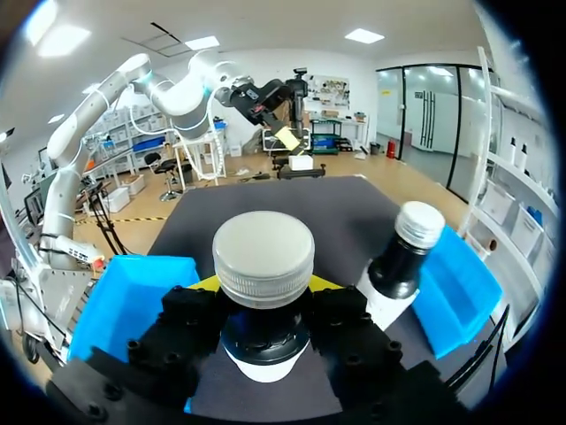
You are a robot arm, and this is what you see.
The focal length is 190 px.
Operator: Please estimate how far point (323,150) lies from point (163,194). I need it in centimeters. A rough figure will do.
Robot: 316cm.
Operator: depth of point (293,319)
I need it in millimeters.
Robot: 81mm.
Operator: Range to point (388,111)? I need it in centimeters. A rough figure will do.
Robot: 358cm.
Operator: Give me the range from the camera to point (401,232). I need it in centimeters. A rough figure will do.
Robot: 11cm.
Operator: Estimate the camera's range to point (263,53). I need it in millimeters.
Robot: 3110mm.
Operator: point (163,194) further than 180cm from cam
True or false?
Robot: True.
